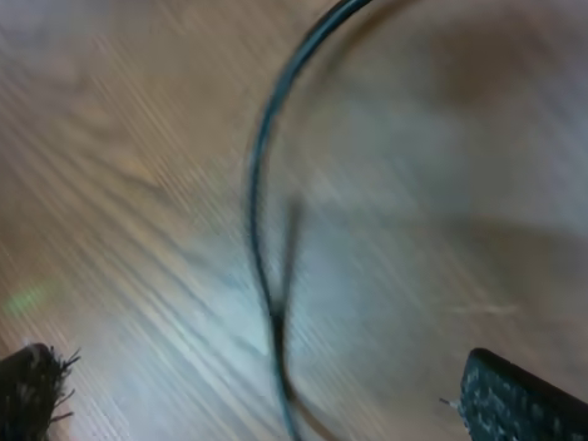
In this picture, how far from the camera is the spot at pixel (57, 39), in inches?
Around 7.1 in.
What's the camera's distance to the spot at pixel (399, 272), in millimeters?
Around 146 mm.
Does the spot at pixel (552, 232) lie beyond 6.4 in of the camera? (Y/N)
N.
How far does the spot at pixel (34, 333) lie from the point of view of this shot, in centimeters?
Around 24.3 cm.
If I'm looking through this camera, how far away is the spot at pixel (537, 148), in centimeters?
Around 12.2 cm.
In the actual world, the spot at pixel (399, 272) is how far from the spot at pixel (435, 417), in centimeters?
Around 5.7 cm.
